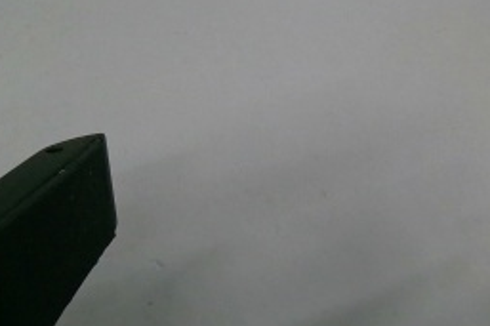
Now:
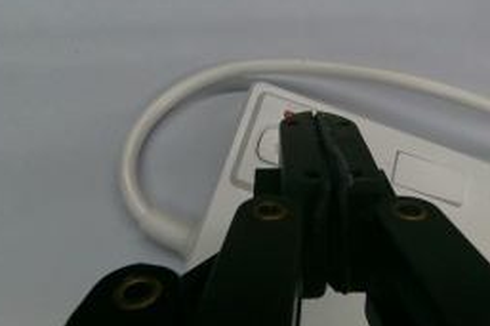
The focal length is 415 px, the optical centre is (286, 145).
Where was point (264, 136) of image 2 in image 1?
out of view
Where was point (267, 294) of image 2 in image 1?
on the gripper
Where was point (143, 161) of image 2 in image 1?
out of view
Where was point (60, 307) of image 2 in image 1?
out of view
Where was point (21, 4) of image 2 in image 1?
out of view
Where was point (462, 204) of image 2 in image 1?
out of view
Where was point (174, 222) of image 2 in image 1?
out of view
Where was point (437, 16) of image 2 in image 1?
out of view
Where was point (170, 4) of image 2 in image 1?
out of view
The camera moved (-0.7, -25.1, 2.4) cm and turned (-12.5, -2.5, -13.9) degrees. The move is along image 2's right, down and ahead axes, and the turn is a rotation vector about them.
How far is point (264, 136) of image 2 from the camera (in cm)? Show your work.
Match in image 1: out of view, so can't triangulate
Depth ≈ 15.2 cm
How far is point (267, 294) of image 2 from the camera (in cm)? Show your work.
Match in image 1: it moves with the camera, so can't triangulate
Depth ≈ 5.6 cm
